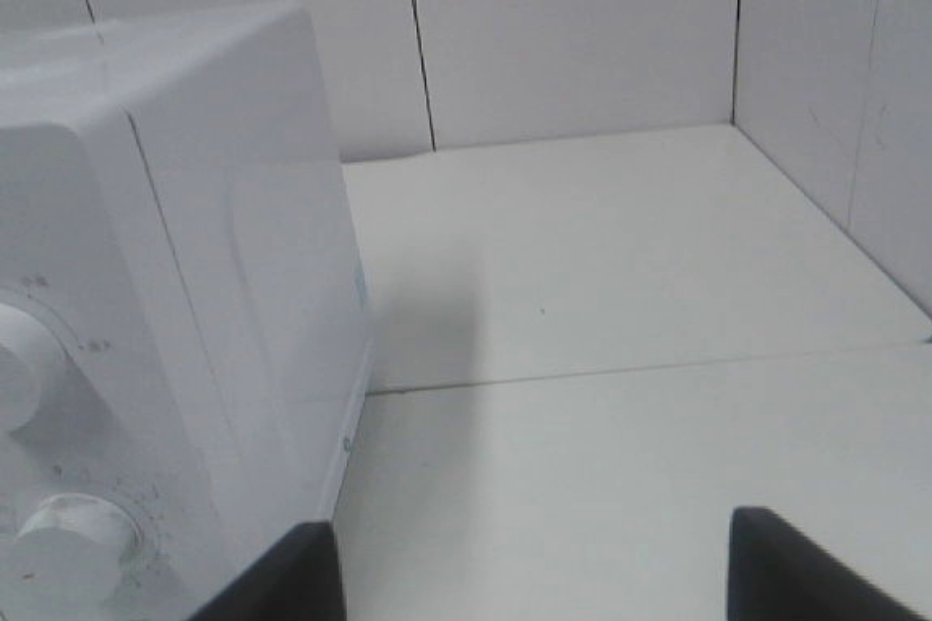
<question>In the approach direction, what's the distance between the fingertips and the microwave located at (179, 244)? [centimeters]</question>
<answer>16.9 centimetres</answer>
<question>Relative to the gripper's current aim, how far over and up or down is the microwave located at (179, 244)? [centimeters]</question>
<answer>left 11.0 centimetres, up 1.1 centimetres</answer>
